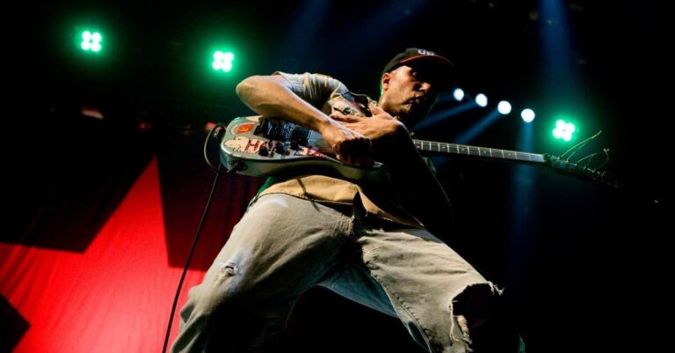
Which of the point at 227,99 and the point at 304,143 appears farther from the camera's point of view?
the point at 227,99

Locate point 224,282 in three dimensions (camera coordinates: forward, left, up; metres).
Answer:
(1.12, 0.36, -0.34)

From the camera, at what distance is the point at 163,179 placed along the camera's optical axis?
4.32m

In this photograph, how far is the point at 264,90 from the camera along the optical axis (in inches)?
66.7

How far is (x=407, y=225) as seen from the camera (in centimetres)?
161

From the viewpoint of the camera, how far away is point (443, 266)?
4.54 feet

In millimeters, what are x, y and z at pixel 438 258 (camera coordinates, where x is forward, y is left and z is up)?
(1424, -409, -332)

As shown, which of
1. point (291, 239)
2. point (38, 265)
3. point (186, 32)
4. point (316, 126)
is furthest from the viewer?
point (186, 32)

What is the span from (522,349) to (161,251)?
11.2 ft

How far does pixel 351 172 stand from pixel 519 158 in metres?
1.70

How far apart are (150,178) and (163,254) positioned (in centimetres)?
118

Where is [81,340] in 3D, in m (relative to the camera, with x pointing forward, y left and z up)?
(2.84, 2.08, -1.32)

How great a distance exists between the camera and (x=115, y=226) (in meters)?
3.69

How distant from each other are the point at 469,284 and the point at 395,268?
28 centimetres

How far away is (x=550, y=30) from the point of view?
16.0 feet

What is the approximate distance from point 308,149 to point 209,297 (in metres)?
0.84

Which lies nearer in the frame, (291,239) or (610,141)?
(291,239)

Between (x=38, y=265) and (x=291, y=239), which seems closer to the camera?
(x=291, y=239)

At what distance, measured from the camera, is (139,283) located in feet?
10.8

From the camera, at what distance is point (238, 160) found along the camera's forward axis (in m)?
1.59

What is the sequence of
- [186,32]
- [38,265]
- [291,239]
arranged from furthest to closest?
[186,32], [38,265], [291,239]

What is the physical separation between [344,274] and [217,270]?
2.01 ft

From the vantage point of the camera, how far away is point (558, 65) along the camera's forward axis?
16.8 feet
